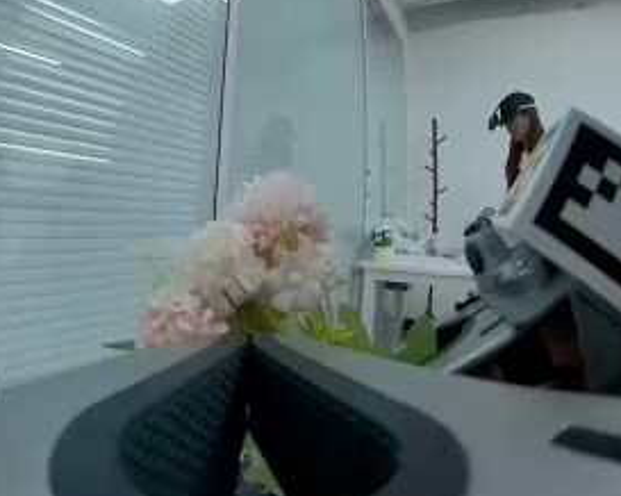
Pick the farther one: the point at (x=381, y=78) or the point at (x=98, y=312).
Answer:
the point at (x=381, y=78)
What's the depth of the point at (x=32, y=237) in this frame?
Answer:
40.5 cm
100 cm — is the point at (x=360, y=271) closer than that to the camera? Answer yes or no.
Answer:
no
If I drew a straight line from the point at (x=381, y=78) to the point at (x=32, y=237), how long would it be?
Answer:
197.2 cm
